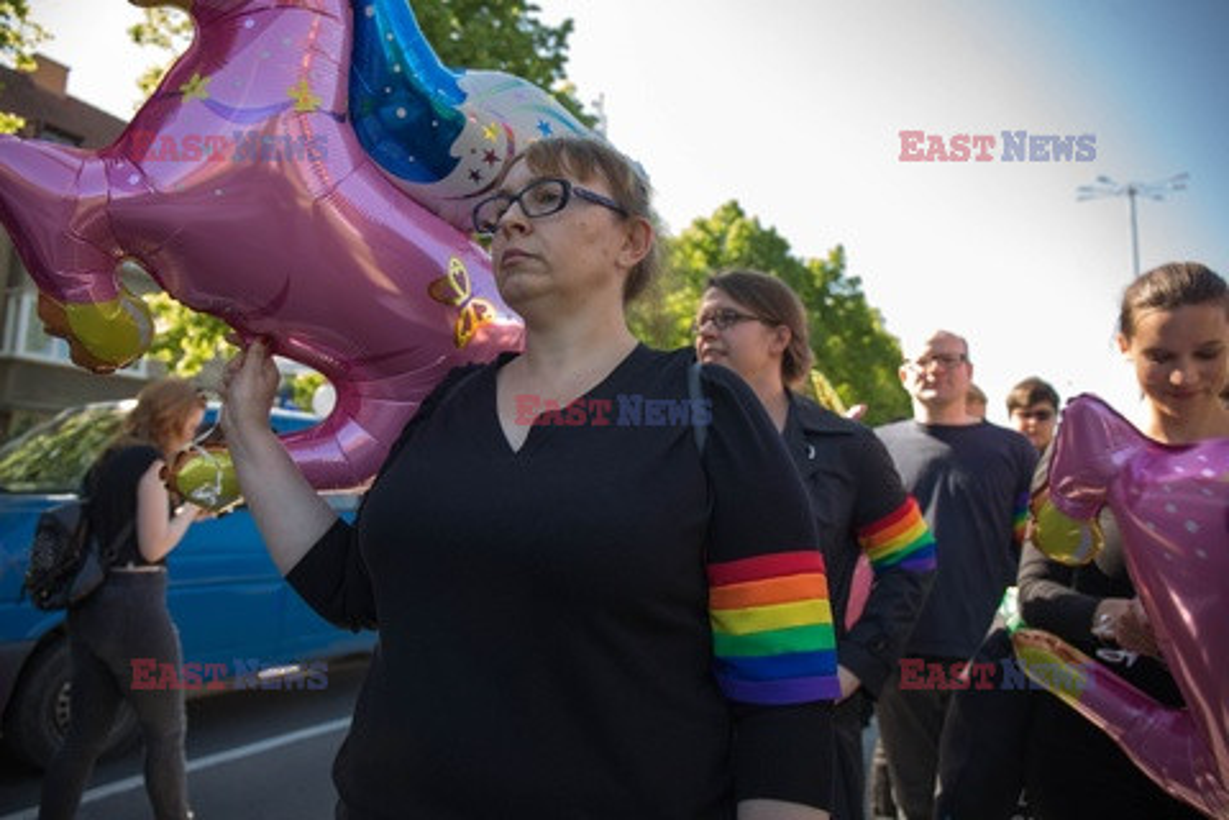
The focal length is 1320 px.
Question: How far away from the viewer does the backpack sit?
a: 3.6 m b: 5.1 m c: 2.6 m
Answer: a

